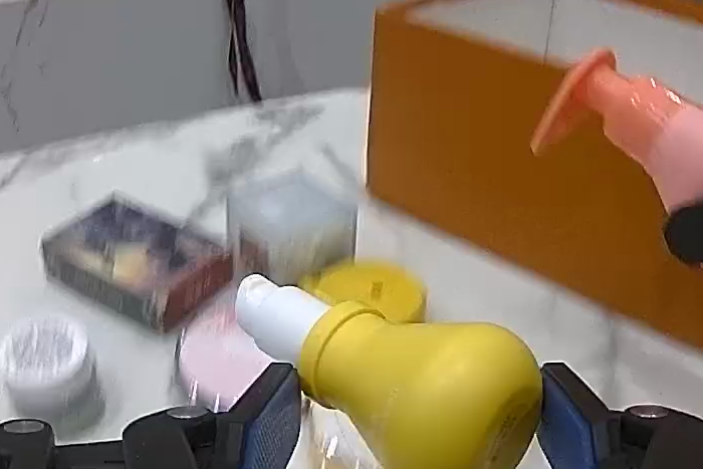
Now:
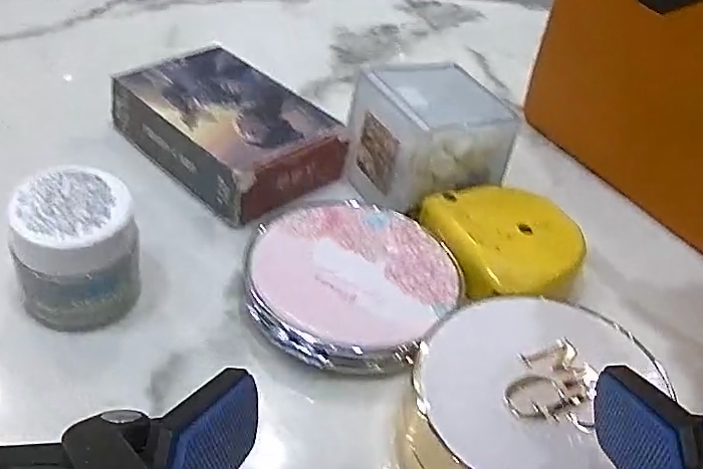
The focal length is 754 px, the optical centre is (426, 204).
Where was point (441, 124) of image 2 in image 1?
[295, 225]
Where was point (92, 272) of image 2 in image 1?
[71, 393]
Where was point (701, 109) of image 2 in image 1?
[499, 162]
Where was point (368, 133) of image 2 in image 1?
[244, 243]
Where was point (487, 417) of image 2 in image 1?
hidden
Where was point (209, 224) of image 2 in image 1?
[142, 338]
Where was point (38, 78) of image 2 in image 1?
out of view
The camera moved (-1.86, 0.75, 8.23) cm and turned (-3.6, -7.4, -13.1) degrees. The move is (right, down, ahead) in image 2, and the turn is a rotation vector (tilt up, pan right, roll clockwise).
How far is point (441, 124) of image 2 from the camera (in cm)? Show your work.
Match in image 1: (295, 225)
Lens distortion: small
Corrected for the turn = (295, 225) rotated by (3.6, 7.4, 13.1) degrees = (397, 159)
Parallax in x = 397 - 441 = -44 px
Pixels from centre = 397 - 426 = -29 px
Depth = (focal length · move right - pixels from centre · move ahead) / parallax = (754 · (-1.86) - (-29) · 8.23) / (-44) = (-1402.44 - (-238.67)) / (-44) = -1163.77 / (-44) = 26.4 cm
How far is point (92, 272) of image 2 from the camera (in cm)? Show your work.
Match in image 1: (71, 393)
Lens distortion: too large to triangulate
Depth ≈ 19.9 cm
